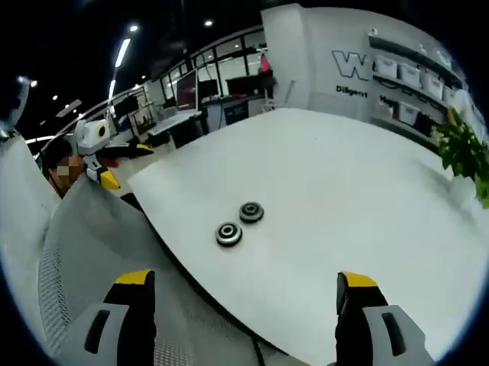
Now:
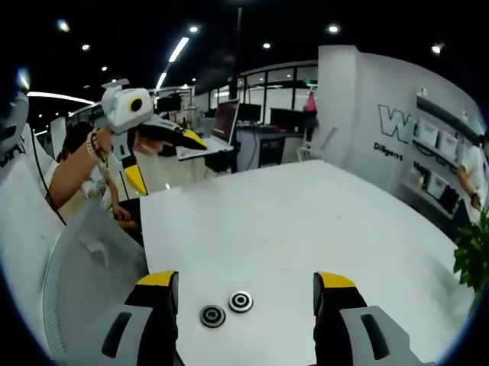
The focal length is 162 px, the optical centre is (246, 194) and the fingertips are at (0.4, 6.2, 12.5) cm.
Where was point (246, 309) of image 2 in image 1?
[258, 217]
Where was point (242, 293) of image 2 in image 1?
[251, 202]
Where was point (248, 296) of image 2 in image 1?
[257, 205]
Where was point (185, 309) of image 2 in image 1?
[199, 236]
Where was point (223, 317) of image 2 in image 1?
[238, 230]
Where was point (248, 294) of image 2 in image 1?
[257, 203]
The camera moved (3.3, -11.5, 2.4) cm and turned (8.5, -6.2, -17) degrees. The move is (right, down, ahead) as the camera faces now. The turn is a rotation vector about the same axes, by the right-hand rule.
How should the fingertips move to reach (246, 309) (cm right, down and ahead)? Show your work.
In image 1: (258, 217)
Lens distortion: too large to triangulate
Depth by eye ≈ 22.8 cm
Right of the camera ≈ 0.0 cm
Down from the camera ≈ 20.1 cm
Offset = (right, down, depth) - fingertips = (0.0, 20.1, 22.8) - (0.4, 6.2, 12.5) = (-0.4, 13.9, 10.3) cm
Between the fingers? no
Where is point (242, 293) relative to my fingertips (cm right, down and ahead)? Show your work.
In image 1: (251, 202)
Lens distortion: too large to triangulate
Depth by eye ≈ 25.4 cm
Right of the camera ≈ -0.7 cm
Down from the camera ≈ 18.0 cm
Offset = (right, down, depth) - fingertips = (-0.7, 18.0, 25.4) - (0.4, 6.2, 12.5) = (-1.1, 11.8, 12.9) cm
Between the fingers? no
